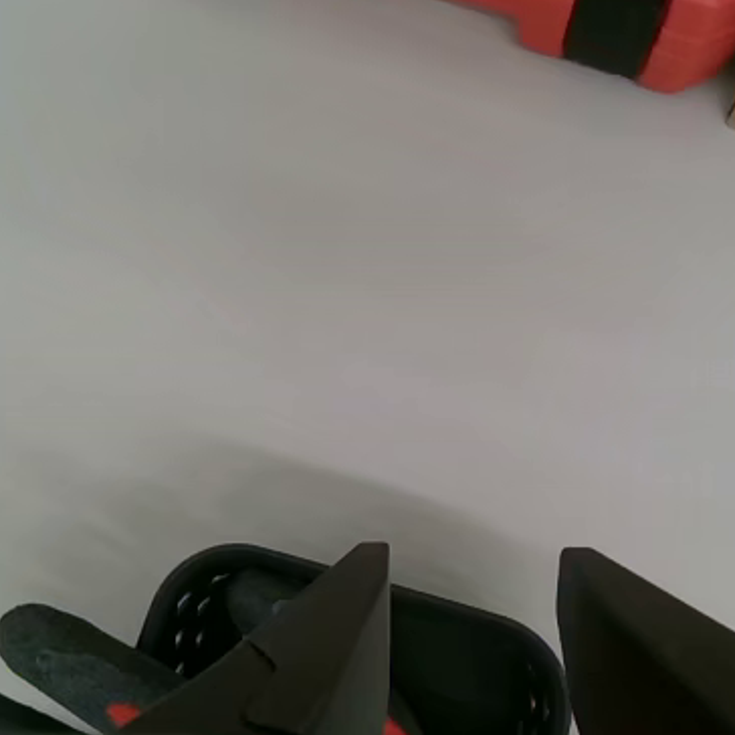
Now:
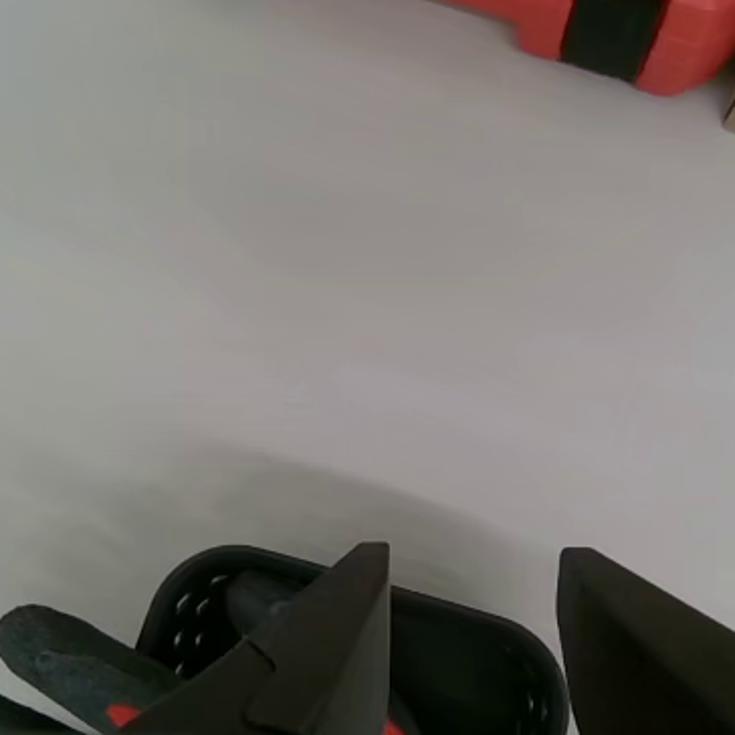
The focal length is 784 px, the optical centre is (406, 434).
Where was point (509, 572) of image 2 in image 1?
[511, 571]
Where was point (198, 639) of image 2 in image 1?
[199, 638]
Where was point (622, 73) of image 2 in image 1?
[625, 70]
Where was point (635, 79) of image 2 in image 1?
[637, 76]
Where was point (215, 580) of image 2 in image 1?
[215, 579]
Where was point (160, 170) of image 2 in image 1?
[161, 168]
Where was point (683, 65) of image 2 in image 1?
[686, 62]
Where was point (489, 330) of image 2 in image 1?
[491, 328]
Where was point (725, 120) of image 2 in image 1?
[729, 117]
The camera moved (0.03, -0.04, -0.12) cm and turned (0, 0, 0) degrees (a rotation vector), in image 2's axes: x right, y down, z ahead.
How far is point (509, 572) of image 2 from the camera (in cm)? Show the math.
Match in image 1: (511, 571)
Lens distortion: small
Corrected for the turn = (511, 571) rotated by (0, 0, 0) degrees = (511, 571)
Parallax in x = 511 - 509 = 2 px, too small to triangulate
Depth by eye ≈ 30.4 cm
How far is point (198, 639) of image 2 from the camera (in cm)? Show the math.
Match in image 1: (199, 638)
Lens distortion: small
Corrected for the turn = (199, 638) rotated by (0, 0, 0) degrees = (199, 638)
Parallax in x = 199 - 198 = 1 px, too small to triangulate
Depth by eye ≈ 25.7 cm
